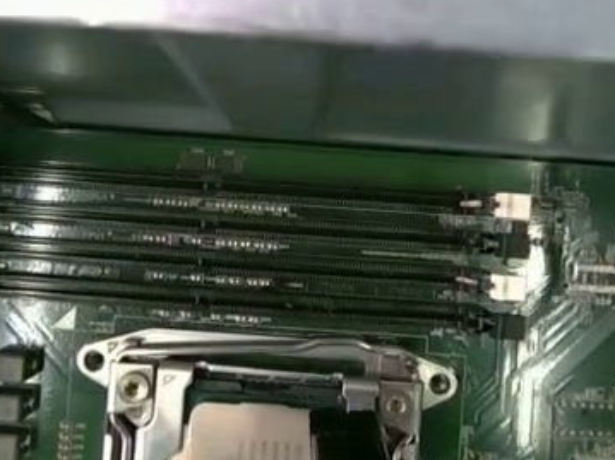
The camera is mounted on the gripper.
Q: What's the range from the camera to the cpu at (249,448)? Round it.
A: Around 0.18 metres.
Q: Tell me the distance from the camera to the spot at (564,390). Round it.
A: Around 0.19 metres.
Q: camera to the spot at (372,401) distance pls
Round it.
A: Around 0.18 metres.
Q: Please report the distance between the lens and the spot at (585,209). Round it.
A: Around 0.19 metres.
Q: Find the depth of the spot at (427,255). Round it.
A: Around 0.19 metres.
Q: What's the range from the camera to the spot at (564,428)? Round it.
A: Around 0.19 metres.
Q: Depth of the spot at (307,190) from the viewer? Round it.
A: Around 0.19 metres.
